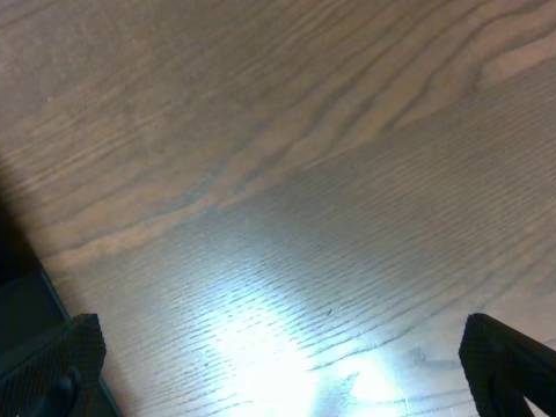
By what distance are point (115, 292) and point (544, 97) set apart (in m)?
0.38

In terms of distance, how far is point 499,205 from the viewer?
0.30 meters

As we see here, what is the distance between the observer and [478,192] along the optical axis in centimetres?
29.6

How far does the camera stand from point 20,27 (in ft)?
0.92

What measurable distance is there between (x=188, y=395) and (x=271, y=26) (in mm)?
319

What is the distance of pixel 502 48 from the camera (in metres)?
0.28

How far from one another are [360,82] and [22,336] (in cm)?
31.9

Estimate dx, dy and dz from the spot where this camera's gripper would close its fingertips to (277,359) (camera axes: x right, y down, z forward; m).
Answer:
(-0.001, 0.098, 0.234)

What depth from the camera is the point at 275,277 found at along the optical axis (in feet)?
1.03

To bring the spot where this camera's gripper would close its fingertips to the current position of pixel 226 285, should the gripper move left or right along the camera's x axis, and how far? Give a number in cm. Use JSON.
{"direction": "left", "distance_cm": 4.3}

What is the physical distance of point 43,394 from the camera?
73mm

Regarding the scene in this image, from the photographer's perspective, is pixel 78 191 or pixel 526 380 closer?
pixel 526 380

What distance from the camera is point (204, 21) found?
277 mm

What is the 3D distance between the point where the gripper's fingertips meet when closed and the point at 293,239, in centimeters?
21.3

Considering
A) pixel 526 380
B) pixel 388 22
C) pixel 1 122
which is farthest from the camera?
pixel 1 122

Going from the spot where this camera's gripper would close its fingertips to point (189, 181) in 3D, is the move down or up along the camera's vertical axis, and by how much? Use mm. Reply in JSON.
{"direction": "up", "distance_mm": 56}

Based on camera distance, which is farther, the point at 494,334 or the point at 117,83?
the point at 117,83

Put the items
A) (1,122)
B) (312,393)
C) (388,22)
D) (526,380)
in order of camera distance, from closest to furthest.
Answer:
1. (526,380)
2. (388,22)
3. (1,122)
4. (312,393)

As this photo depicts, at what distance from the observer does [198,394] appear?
1.109ft

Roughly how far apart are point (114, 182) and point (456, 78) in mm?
278

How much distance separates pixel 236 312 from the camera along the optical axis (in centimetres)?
32.2

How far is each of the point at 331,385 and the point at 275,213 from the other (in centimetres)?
16.3

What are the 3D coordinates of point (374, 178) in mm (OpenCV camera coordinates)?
(76, -23, 297)

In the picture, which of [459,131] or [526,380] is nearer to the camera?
[526,380]

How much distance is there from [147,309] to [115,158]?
0.13 m

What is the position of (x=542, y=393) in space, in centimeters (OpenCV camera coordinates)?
(4.8, 3.3, 6.7)

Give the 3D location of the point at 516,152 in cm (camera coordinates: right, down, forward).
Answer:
(18.5, -4.4, 29.0)
